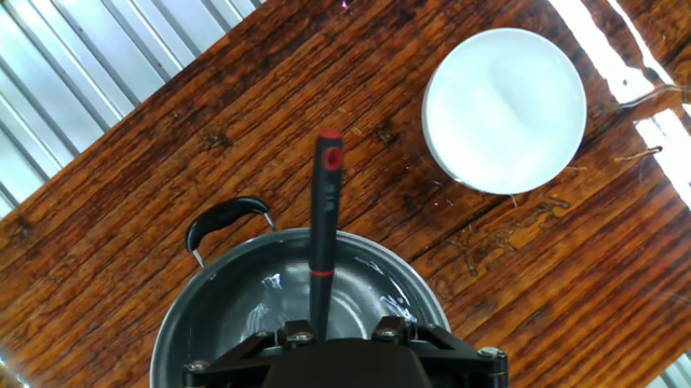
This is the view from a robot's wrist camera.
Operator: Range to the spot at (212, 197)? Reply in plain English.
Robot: The spot at (212, 197) lies at roughly 51.1 centimetres from the camera.
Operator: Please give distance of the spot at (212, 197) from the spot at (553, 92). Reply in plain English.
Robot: The distance separating the spot at (212, 197) and the spot at (553, 92) is roughly 36.5 centimetres.
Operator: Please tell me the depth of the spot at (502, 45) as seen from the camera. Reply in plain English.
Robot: Seen from the camera, the spot at (502, 45) lies at a depth of 47.9 centimetres.
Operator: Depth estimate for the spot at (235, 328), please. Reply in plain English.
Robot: The distance from the camera to the spot at (235, 328) comes out to 49.7 centimetres.
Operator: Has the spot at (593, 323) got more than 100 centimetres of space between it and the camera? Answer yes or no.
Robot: No.
